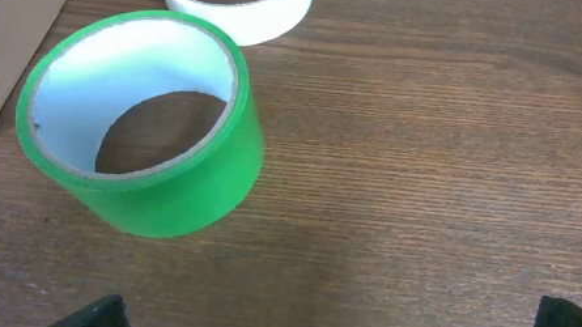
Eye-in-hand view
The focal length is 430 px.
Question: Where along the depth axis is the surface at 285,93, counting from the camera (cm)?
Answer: Roughly 23.2 cm.

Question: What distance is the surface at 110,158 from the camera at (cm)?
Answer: Roughly 21.9 cm.

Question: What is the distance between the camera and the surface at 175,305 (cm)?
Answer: It's roughly 18.2 cm from the lens.

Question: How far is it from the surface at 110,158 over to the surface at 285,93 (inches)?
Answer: I get 3.7 in.

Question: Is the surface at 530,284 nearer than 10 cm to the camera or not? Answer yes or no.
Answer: no

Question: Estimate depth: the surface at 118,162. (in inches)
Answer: Estimated at 8.6 in.

